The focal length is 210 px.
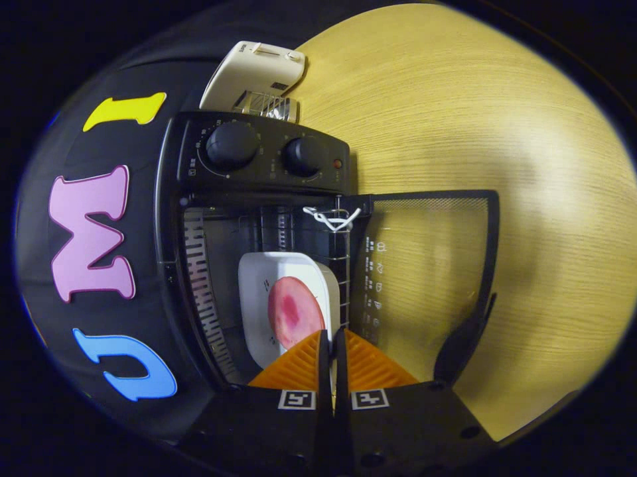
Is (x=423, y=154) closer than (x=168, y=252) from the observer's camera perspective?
No

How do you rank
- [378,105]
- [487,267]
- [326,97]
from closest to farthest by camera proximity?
1. [487,267]
2. [378,105]
3. [326,97]

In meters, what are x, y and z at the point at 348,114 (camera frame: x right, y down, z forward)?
(0.033, -0.181, 0.224)

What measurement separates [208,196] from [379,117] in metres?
0.197

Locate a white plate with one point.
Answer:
[263,279]

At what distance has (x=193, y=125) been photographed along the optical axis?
0.106 metres

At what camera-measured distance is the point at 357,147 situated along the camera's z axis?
218mm

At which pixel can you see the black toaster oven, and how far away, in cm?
[266, 156], 14.1 cm

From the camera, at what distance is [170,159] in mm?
104

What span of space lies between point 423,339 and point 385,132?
0.802 ft

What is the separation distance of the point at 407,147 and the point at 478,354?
239mm

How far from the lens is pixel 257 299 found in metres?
0.244

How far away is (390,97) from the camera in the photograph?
0.180 m

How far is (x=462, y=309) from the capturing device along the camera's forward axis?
0.141m

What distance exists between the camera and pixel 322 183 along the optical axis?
0.571 feet

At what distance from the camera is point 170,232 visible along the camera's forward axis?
11.7 cm

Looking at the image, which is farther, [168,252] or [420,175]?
[420,175]

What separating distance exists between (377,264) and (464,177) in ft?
0.414

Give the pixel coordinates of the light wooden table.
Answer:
(501, 132)

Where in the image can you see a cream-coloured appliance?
(253,73)

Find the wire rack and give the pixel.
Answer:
(340,265)

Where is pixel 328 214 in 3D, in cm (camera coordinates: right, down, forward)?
(0.8, -2.3, 18.4)
